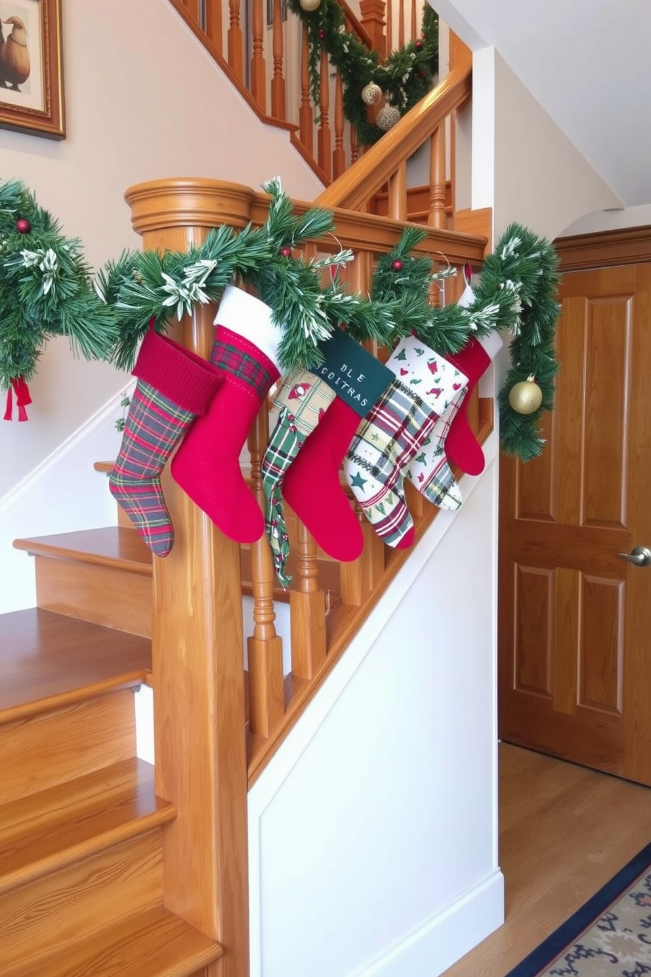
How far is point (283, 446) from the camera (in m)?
1.55
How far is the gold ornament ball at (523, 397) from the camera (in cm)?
207.6
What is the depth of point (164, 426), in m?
1.40
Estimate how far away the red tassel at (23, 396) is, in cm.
184.6
